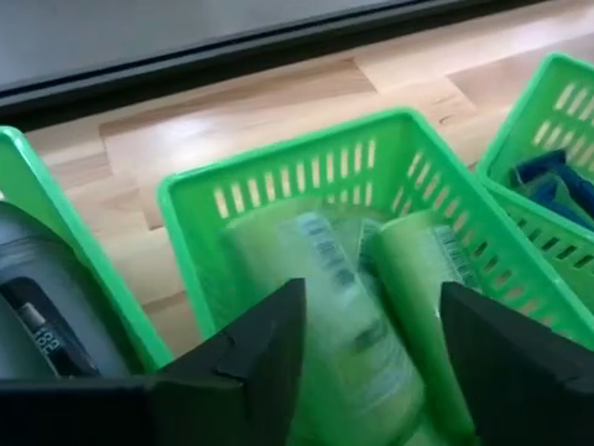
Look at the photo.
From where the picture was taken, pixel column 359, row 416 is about 117 mm away.
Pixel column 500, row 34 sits 317 mm from the camera.
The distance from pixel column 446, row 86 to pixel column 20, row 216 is 261 mm.
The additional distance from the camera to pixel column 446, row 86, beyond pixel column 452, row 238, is 124 mm.
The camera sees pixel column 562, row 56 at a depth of 195 mm.
